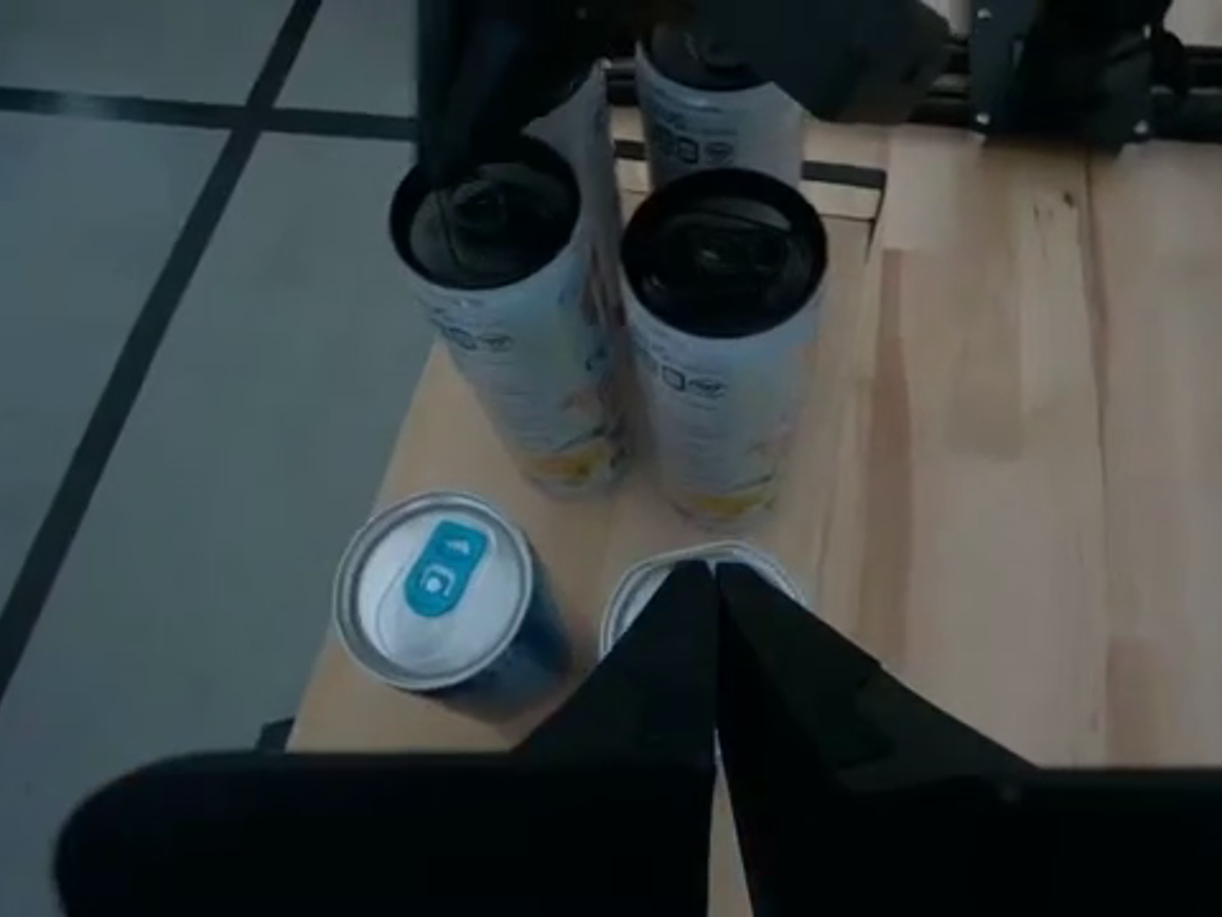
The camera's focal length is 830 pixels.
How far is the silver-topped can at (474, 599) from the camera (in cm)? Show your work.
Actual span ≈ 5.1 cm
Endpoints: (356, 659), (540, 566)
Apparent span = √((540 − 356)² + (659 − 566)²) = 206 px
Depth = focal length × actual span ÷ apparent span = 830 × 5.1 ÷ 206 = 20.5 cm
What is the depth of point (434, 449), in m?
0.374
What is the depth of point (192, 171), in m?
1.788
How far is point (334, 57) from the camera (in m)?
1.893
